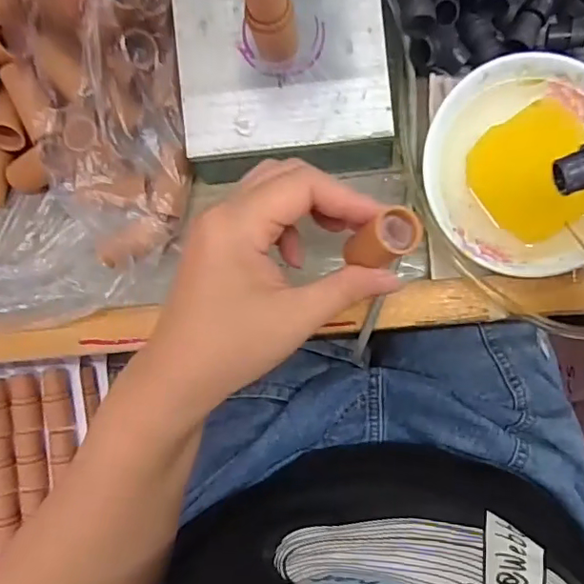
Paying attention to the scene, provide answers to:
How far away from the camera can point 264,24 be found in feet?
0.987

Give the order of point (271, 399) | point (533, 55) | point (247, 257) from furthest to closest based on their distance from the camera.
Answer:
point (271, 399) > point (533, 55) > point (247, 257)

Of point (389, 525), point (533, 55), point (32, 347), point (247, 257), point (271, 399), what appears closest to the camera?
point (247, 257)

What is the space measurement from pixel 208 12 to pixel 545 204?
231mm

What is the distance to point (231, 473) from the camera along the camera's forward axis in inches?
16.49

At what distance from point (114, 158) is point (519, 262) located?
0.828ft

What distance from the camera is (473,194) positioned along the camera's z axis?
1.132ft

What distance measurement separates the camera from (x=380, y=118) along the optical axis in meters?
0.319

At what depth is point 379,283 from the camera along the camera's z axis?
0.836 feet

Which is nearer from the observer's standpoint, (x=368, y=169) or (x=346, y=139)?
(x=346, y=139)

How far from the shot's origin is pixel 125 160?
1.136ft

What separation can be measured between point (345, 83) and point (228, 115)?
2.77 inches

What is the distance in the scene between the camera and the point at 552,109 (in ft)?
1.082

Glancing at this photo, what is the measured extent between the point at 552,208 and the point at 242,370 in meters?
0.220

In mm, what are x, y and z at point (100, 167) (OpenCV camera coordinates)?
(-111, -72, 346)

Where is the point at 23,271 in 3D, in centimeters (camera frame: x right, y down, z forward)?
(-16.8, -1.1, 37.1)

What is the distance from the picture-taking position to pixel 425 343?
439mm

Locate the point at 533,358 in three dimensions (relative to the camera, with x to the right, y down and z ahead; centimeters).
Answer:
(19.6, 5.4, 41.5)

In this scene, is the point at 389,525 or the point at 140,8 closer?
the point at 389,525

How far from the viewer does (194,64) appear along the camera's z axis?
13.36 inches

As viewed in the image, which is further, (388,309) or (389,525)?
(388,309)

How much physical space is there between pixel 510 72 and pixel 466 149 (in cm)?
5.2

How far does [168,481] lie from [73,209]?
0.574 feet
